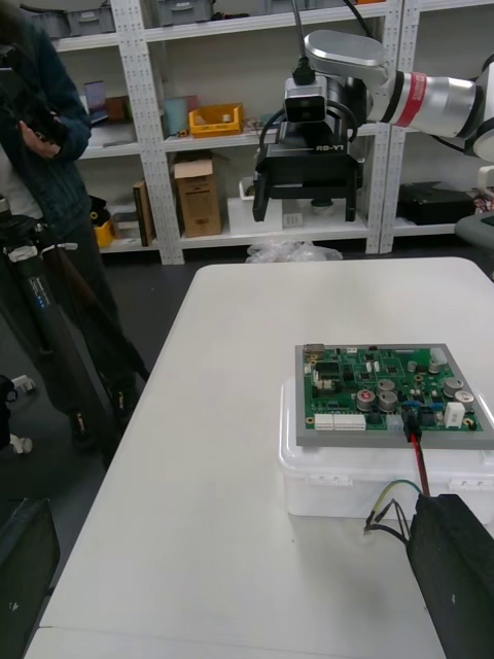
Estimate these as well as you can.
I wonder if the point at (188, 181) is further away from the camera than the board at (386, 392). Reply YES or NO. YES
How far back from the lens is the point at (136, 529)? 0.50 m
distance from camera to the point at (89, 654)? 0.39 m
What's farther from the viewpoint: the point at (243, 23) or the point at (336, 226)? the point at (336, 226)
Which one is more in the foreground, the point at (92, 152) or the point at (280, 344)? the point at (280, 344)
